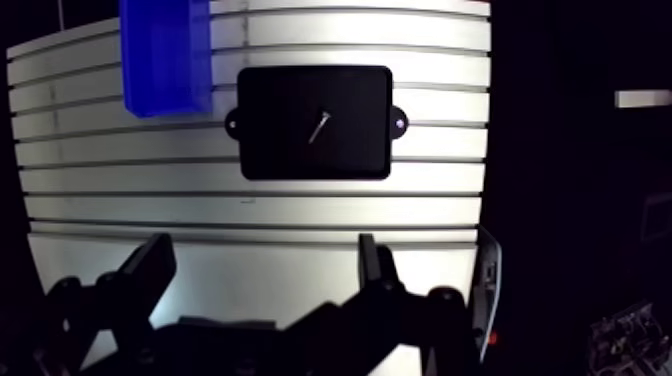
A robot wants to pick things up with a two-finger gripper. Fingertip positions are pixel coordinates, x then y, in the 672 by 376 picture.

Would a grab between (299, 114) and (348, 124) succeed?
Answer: Yes

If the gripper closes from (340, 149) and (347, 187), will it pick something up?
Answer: Yes

